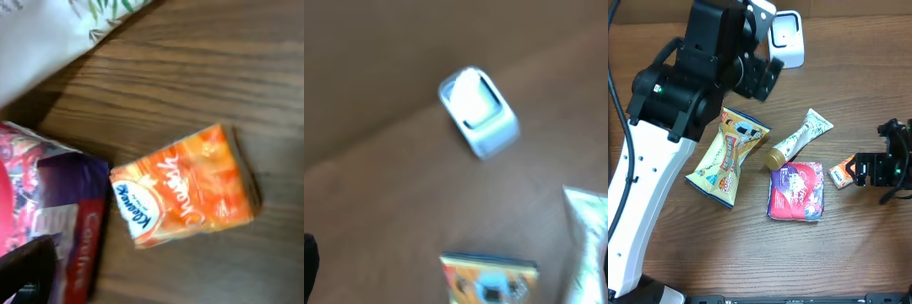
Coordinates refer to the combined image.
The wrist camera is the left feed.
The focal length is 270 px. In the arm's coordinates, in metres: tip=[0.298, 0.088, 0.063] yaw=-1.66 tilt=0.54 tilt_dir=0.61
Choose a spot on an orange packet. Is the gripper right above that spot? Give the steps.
Orange packet: at (185, 196)
Spot straight below the gripper: (220, 217)
Offset right in the picture: about -0.019 m
Offset up in the picture: about 0.010 m
Picture right, in the arm's axes = (cos(yaw), sin(yaw)) = (cos(-1.66), sin(-1.66)) = (-0.089, -0.996)
Picture up, in the arm's axes = (-sin(yaw), cos(yaw)) = (0.996, -0.089)
Move = offset right * picture right + offset up * picture up = -0.019 * (-0.089, -0.996) + 0.010 * (0.996, -0.089) = (0.012, 0.018) m
New position = tip + move = (0.298, 0.088) + (0.012, 0.018) = (0.310, 0.106) m
Length of the move = sqrt(0.012^2 + 0.018^2) = 0.022 m
Lined up (within 0.02 m)? 0.022 >= 0.02, so no
